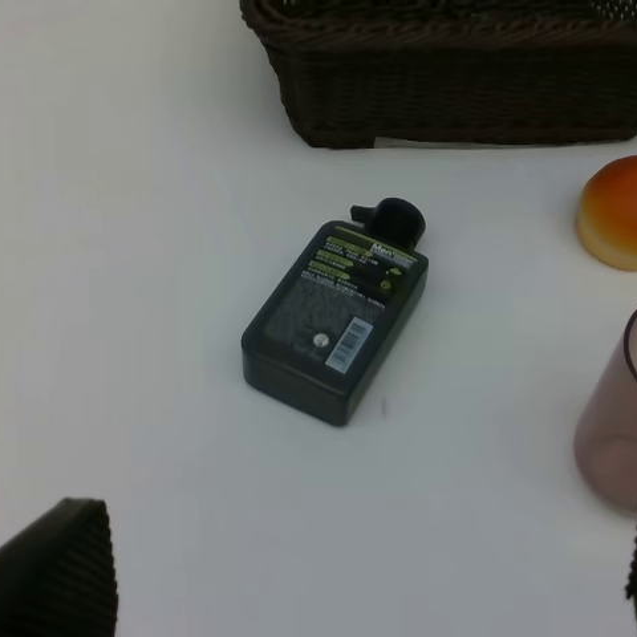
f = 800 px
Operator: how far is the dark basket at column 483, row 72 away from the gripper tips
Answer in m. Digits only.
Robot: 0.402
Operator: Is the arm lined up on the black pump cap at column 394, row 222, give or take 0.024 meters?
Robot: nope
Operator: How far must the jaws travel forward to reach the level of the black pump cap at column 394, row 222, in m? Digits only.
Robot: 0.343
